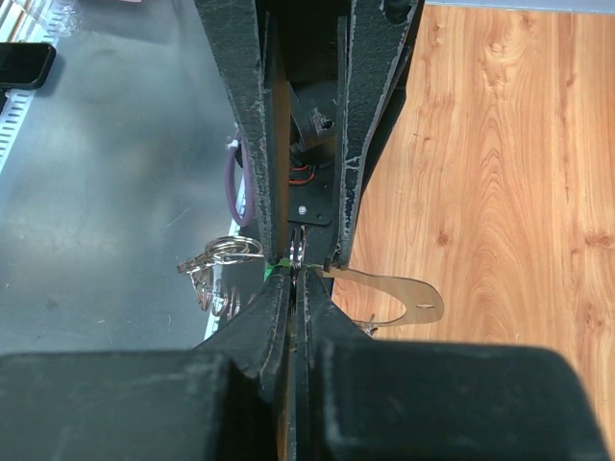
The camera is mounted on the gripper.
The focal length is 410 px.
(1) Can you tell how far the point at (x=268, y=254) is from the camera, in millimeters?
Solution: Roughly 134 mm.
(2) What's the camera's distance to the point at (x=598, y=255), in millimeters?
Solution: Close to 459 mm.
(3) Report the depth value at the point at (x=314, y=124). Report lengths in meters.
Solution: The point at (x=314, y=124) sits about 0.385 m away.
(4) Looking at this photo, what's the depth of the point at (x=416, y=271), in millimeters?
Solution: Roughly 467 mm from the viewpoint.
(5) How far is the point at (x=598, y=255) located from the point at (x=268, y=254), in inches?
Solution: approx 18.3 in
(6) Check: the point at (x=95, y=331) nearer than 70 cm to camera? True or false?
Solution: True
